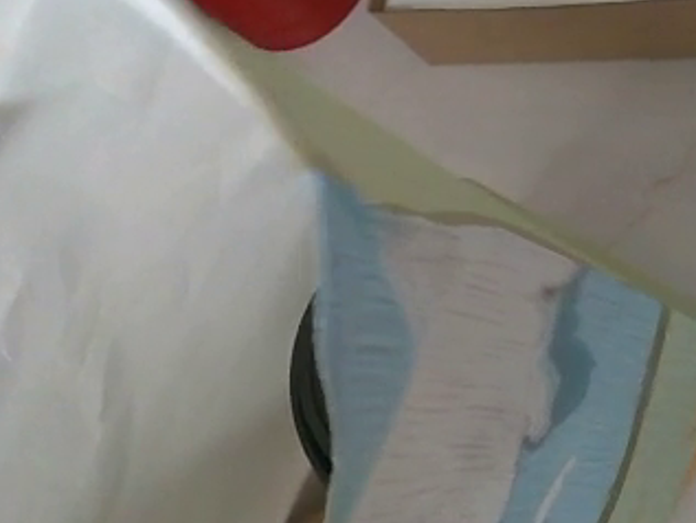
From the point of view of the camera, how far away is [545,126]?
1.157 feet

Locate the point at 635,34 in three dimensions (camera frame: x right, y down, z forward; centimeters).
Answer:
(10.1, -8.0, 31.7)

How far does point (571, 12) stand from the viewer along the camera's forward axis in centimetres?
30.8

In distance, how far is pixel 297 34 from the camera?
0.408 metres

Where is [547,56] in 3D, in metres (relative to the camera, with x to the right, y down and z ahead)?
(0.078, -0.080, 0.349)

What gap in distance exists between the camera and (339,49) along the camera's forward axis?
408 millimetres

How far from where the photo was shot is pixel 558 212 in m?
0.344

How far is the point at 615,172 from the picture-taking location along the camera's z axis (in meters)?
0.336

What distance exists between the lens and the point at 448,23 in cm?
33.6

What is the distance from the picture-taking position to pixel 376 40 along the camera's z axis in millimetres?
398

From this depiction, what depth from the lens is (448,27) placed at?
341 millimetres

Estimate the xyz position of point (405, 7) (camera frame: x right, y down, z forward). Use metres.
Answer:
(0.021, -0.095, 0.334)
